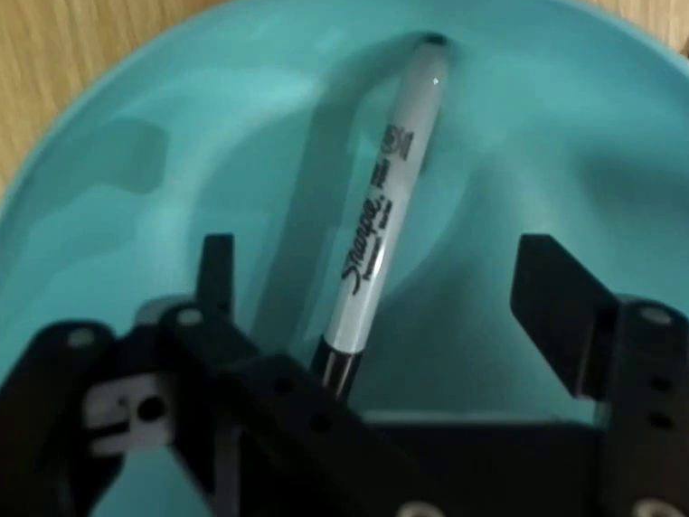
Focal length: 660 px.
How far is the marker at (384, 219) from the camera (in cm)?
16.1
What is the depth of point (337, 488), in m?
0.073
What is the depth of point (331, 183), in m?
0.191
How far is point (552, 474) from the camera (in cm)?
8.6
